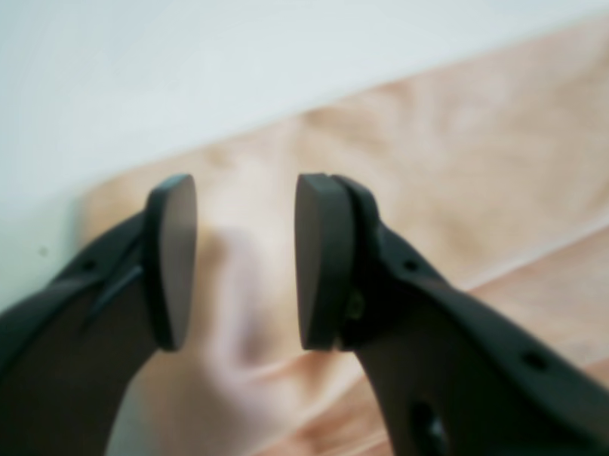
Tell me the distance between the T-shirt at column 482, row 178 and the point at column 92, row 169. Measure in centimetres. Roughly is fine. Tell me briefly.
Estimated: 16 cm.

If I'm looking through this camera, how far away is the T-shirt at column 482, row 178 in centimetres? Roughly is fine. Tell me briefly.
Maybe 16 cm.

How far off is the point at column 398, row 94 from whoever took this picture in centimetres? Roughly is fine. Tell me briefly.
Approximately 17 cm.

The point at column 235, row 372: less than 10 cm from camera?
no

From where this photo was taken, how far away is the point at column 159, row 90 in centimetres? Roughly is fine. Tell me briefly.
Looks like 17 cm.

